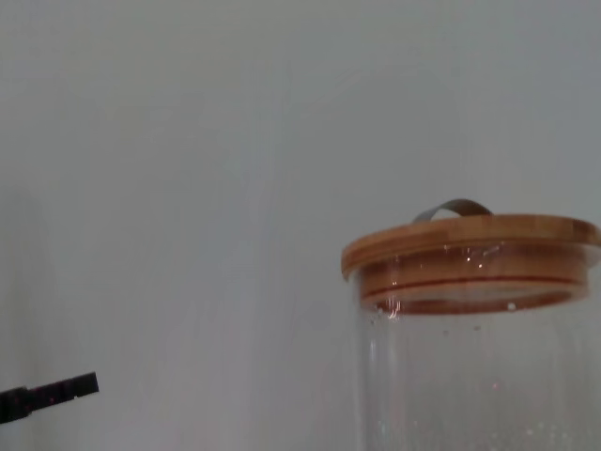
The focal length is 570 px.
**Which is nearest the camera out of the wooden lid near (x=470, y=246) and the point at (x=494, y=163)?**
The wooden lid near (x=470, y=246), by the look of it.

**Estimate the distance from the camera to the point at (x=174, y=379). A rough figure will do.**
That's 0.42 meters.

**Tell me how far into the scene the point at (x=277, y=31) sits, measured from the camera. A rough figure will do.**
It's 0.47 meters away.

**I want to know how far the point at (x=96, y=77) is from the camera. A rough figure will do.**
Roughly 0.47 meters from the viewpoint.

